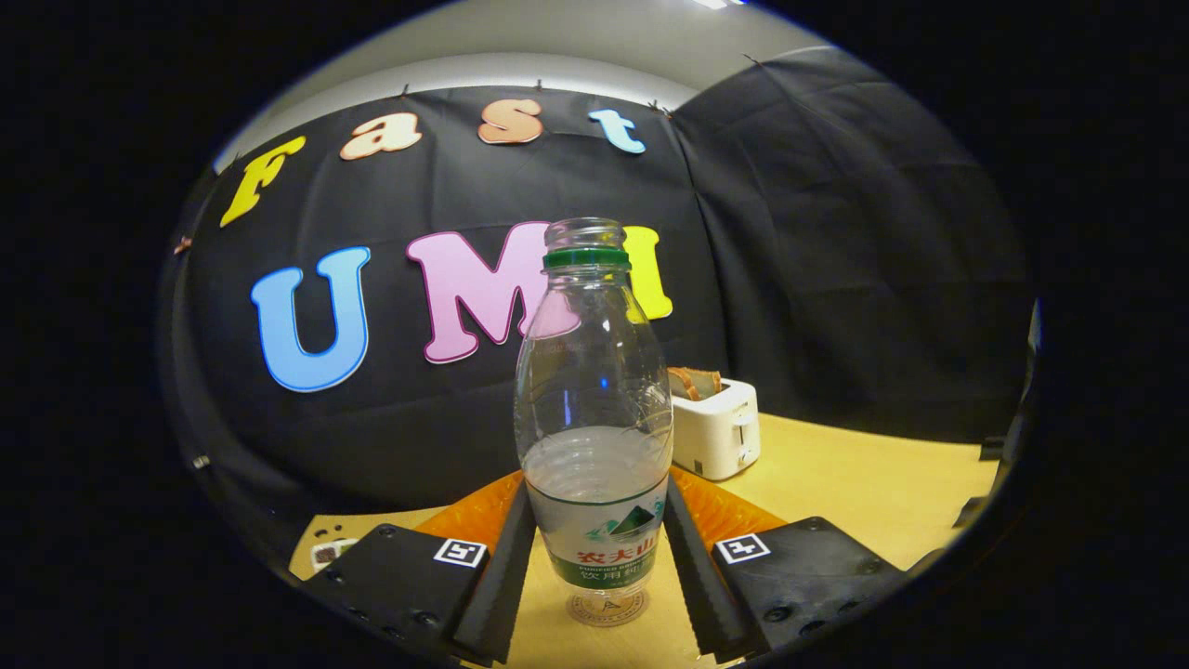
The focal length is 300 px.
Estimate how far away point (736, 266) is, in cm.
95.6
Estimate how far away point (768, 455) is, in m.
0.459
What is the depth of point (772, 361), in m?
0.930
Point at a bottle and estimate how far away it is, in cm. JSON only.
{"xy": [592, 377], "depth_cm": 9.9}
